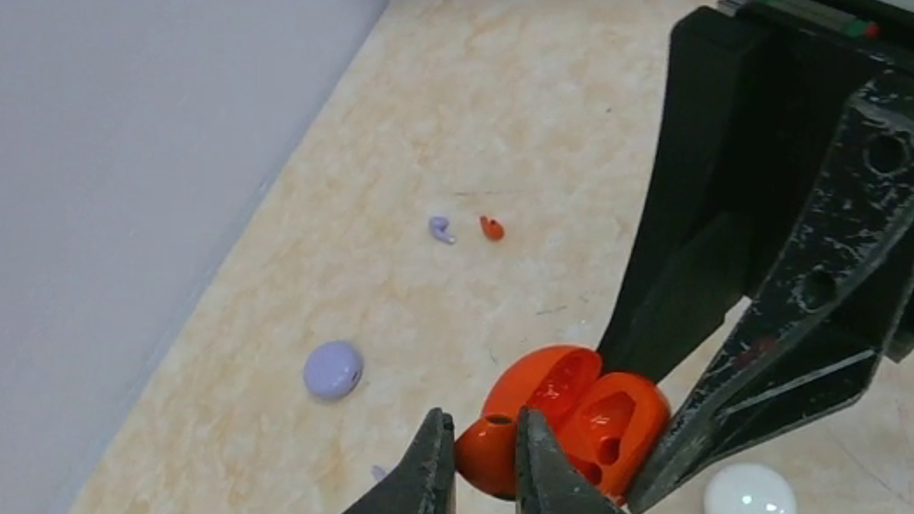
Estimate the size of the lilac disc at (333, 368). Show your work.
True size ≈ 5.0 cm
Edge pixels: (310, 392), (354, 347)
Size in pixels = sqrt((354 - 310)^2 + (392 - 347)^2) = 63 px
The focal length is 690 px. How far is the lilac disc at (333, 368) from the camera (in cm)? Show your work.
Depth = focal length * true size / size in pixels = 690 * 5.0 / 63 = 54.8 cm
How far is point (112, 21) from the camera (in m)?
0.567
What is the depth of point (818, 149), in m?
0.161
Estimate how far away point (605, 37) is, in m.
0.645
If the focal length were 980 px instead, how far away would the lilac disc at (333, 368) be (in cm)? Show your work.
Depth = focal length * true size / size in pixels = 980 * 5.0 / 63 = 77.8 cm
